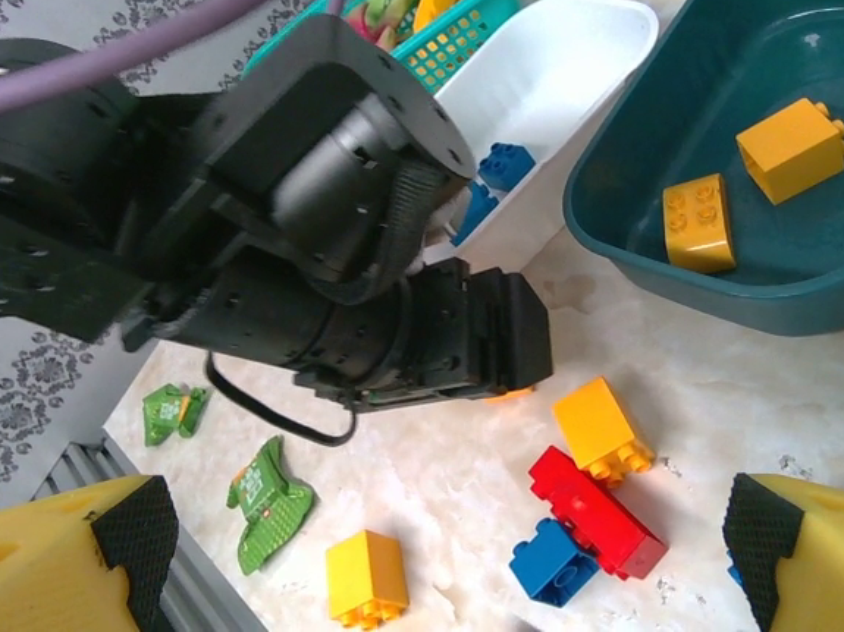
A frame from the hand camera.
wrist-cam TCP alignment to the dark teal plastic tub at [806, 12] - Right by 0.230 metres, then up by 0.071 metres.
wrist-cam TCP alignment to the orange lego at [796, 148] - Right by 0.177 metres, then up by 0.009 metres.
wrist-cam TCP alignment to the red lego at [604, 528] - Right by 0.068 metres, then down by 0.136 metres.
tool tip to the orange-yellow brick at [606, 447] - 0.199 metres.
gripper advance to level with the orange lego at [796, 148] - 0.223 metres.
